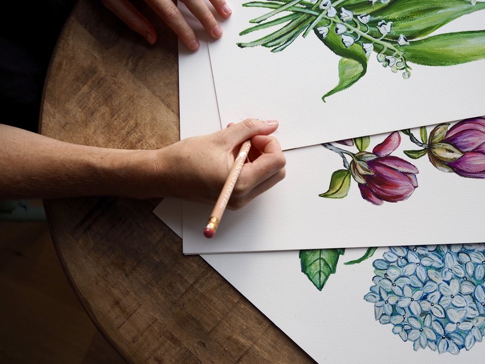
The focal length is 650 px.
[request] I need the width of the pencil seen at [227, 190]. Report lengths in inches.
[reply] 0.3 in
